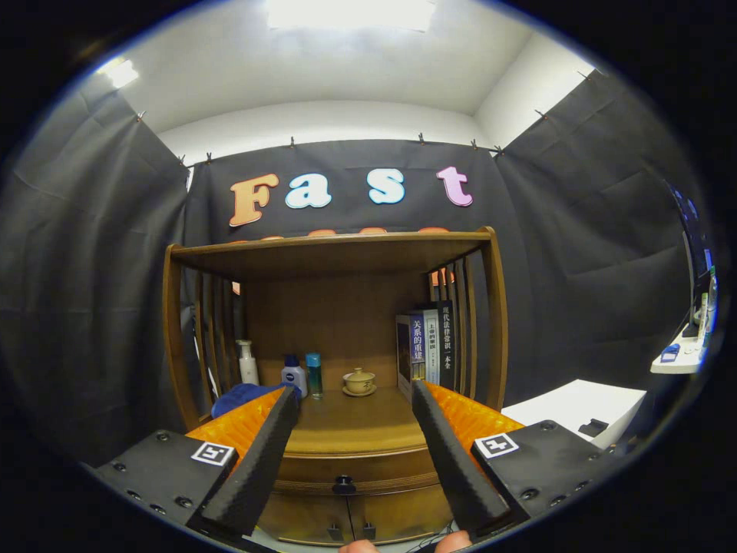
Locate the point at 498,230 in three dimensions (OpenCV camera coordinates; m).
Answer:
(0.773, -0.313, 1.293)

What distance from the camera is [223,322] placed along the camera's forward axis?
0.51 m

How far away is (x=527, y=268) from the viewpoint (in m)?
1.26

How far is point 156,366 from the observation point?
667 millimetres

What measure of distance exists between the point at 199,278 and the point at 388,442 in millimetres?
530

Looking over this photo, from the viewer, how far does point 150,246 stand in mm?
762

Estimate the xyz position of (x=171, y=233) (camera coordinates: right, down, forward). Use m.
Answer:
(-0.987, -0.252, 0.934)

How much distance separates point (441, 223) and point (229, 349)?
1.19 m

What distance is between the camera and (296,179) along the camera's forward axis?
1.24 meters

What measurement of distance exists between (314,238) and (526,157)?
5.408 feet

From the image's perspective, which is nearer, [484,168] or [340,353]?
[340,353]

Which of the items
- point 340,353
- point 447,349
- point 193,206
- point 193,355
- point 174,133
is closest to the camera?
point 447,349

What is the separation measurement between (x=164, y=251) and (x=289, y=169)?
0.86 metres

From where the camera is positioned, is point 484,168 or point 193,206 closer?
point 193,206

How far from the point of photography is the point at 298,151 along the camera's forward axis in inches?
50.66

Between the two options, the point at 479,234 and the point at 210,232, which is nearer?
the point at 479,234

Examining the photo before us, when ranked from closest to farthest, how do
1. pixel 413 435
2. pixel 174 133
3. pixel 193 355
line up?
1. pixel 413 435
2. pixel 193 355
3. pixel 174 133

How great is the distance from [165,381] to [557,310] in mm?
1929

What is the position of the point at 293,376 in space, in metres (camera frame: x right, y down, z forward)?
(-0.196, 0.307, 0.587)

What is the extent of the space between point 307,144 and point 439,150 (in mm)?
862

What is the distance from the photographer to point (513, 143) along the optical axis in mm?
1282

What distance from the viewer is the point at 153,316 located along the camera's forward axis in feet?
2.38

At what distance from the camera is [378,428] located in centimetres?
40.6
